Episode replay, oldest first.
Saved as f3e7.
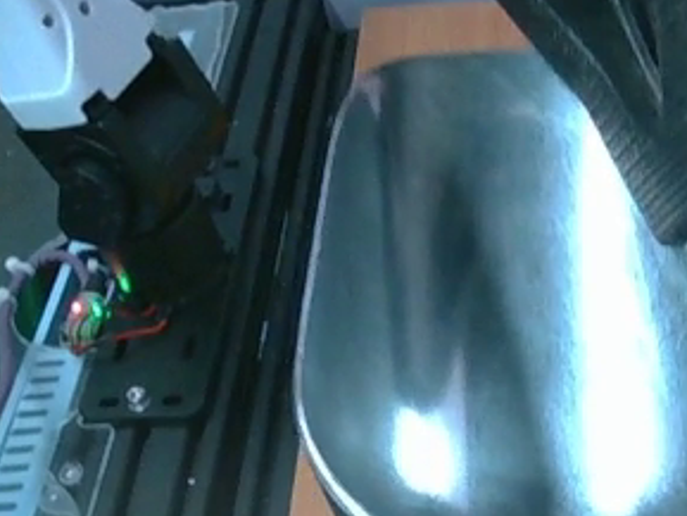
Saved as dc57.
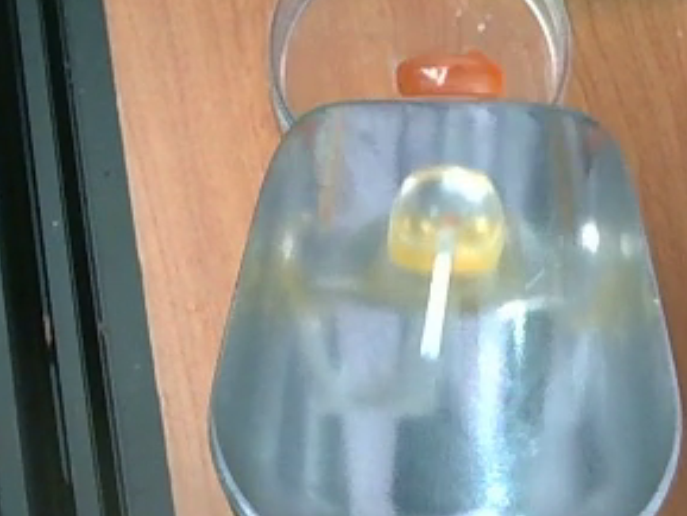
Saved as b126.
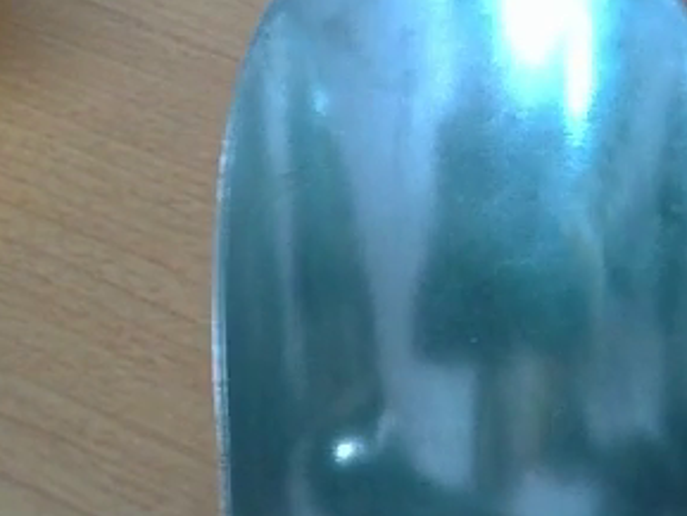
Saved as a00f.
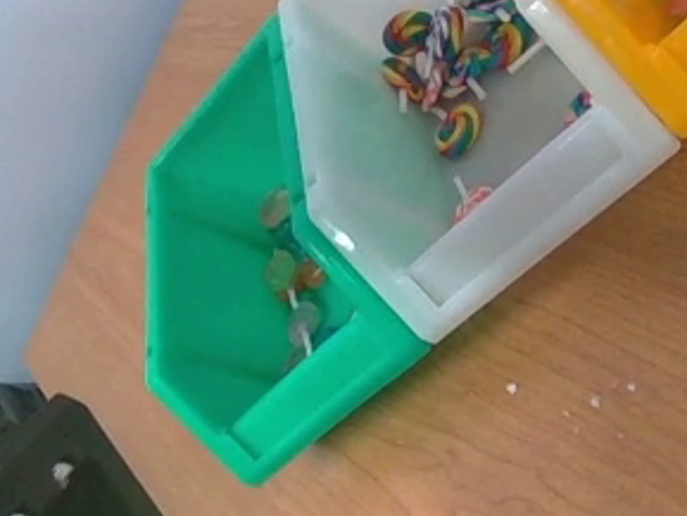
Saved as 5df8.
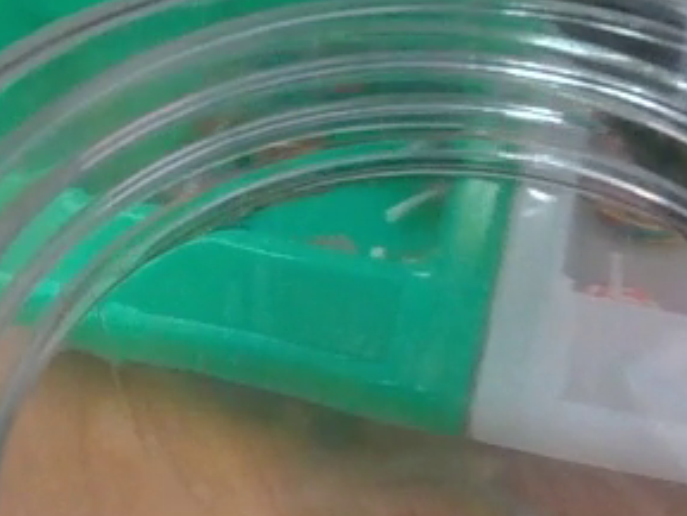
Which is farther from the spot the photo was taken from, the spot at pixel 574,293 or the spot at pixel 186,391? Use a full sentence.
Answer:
Between the spot at pixel 186,391 and the spot at pixel 574,293, the one that lies farther from the camera is the spot at pixel 186,391.
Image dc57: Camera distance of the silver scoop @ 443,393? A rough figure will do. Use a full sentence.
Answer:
The camera is separated from the silver scoop @ 443,393 by 127 millimeters.
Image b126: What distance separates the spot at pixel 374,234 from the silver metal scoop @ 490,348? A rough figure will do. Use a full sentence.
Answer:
Taking depth into account, the spot at pixel 374,234 and the silver metal scoop @ 490,348 are 18 millimeters apart.
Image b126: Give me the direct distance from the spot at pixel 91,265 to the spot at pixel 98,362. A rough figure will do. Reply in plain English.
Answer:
Straight-line distance, the spot at pixel 91,265 to the spot at pixel 98,362: 18 millimeters.
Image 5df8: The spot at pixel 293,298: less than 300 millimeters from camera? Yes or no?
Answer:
Yes.
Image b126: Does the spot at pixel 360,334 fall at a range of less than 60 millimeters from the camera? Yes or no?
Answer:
No.
